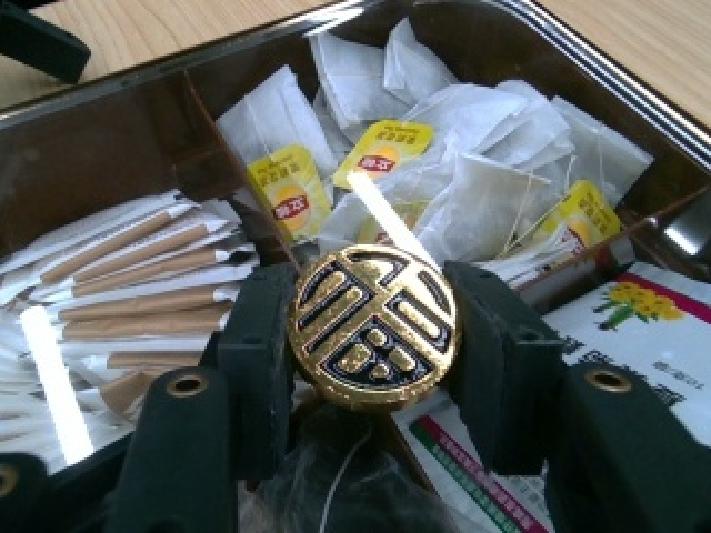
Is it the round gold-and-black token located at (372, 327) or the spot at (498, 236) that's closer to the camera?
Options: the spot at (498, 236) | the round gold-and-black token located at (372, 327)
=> the round gold-and-black token located at (372, 327)
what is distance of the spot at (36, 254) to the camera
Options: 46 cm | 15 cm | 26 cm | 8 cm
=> 15 cm
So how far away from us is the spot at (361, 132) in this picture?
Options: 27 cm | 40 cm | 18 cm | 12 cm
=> 18 cm
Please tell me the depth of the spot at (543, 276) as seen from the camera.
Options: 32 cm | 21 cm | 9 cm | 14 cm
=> 14 cm
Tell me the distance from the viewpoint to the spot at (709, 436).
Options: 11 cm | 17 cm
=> 11 cm
